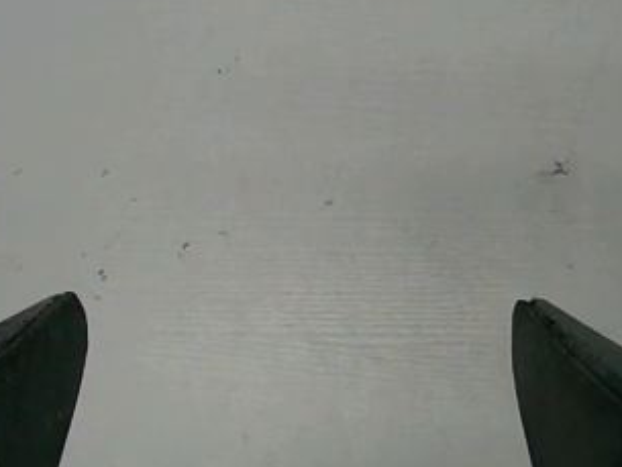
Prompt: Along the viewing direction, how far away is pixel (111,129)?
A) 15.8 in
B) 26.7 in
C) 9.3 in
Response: A

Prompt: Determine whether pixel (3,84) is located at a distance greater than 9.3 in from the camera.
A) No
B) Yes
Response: B

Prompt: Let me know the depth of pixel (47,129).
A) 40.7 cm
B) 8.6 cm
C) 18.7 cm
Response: A

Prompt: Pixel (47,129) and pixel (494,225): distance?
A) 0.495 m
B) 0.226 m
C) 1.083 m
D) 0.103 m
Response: B

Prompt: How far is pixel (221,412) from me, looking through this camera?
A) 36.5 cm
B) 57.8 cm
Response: A

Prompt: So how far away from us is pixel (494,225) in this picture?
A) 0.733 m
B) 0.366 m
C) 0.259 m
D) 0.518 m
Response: B

